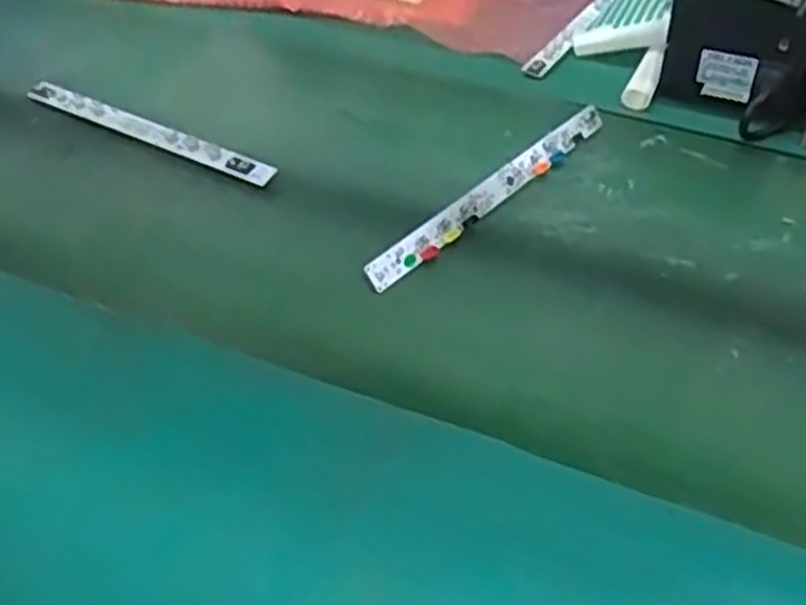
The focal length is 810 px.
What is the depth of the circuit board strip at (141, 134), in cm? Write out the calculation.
Edges: (32, 88), (271, 178)
Real span ~ 22.4 cm
Span in pixels = sqrt((271 - 32)**2 + (178 - 88)**2) = 255 px
Distance = focal length * real span / span in pixels = 810 * 22.4 / 255 = 71.2 cm
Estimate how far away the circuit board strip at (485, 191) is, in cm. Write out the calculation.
Edges: (369, 283), (600, 117)
Real span ~ 22.8 cm
Span in pixels = sqrt((600 - 369)**2 + (283 - 117)**2) = 284 px
Distance = focal length * real span / span in pixels = 810 * 22.8 / 284 = 65.0 cm
